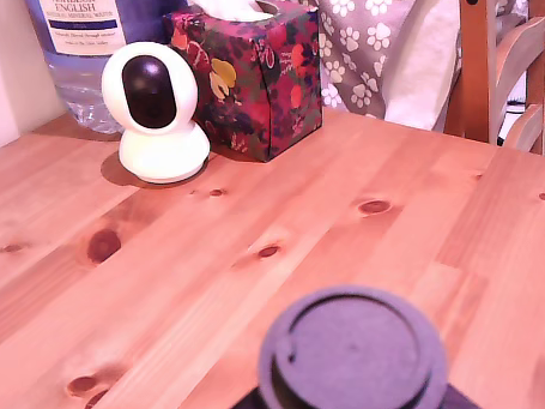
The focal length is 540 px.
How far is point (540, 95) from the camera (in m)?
0.843
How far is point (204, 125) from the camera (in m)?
0.555
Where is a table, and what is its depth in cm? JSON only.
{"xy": [516, 264], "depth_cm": 42.1}
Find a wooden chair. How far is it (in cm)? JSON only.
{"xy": [504, 50], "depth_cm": 65.4}
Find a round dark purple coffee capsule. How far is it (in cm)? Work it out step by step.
Location: (351, 361)
Edge pixels: (258, 370), (447, 370)
Size in pixels = 447 - 258 = 189 px
Real size: about 3.3 cm
Distance from the camera = focal length * real size / size in pixels = 540 * 3.3 / 189 = 9.4 cm
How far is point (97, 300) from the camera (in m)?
0.396
